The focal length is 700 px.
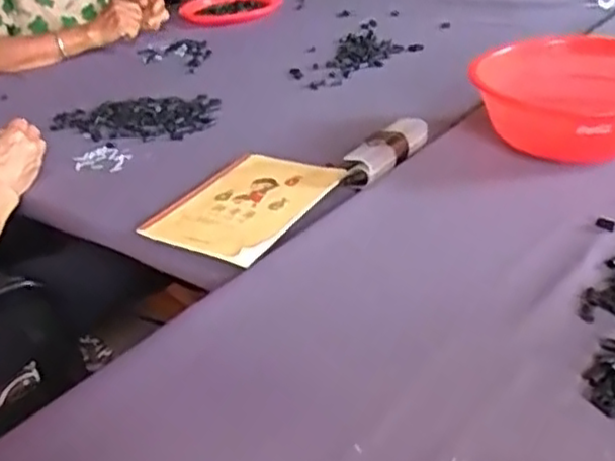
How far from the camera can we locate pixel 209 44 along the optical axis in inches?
56.12

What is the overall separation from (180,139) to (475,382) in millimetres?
626

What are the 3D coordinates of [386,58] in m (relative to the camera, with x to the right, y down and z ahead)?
(0.142, -0.310, 1.256)

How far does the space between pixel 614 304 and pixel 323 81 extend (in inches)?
28.12

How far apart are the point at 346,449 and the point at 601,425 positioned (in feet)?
0.56

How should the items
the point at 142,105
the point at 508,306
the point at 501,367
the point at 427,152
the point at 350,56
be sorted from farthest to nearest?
the point at 350,56 → the point at 142,105 → the point at 427,152 → the point at 508,306 → the point at 501,367

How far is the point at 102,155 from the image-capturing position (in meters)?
0.97

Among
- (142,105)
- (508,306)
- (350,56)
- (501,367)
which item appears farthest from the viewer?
(350,56)

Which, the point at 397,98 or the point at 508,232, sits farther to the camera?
the point at 397,98

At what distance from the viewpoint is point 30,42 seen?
1.46 m

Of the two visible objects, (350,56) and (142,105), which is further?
(350,56)

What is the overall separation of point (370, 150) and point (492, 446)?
42.7 centimetres

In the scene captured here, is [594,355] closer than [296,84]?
Yes

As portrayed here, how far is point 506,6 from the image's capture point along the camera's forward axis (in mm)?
1532

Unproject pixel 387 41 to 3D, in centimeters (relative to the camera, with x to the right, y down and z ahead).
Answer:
(15.5, -36.5, 135.1)

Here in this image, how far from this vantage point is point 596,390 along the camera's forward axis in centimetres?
49.8

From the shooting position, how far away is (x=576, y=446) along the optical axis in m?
0.46

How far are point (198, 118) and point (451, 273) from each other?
553 mm

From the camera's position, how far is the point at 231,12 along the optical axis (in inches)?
66.58

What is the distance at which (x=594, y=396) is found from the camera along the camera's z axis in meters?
0.49

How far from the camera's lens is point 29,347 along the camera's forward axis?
83.0cm

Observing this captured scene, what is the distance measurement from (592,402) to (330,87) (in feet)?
2.55

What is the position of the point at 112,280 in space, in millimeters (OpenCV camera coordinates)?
(-249, 64, 883)
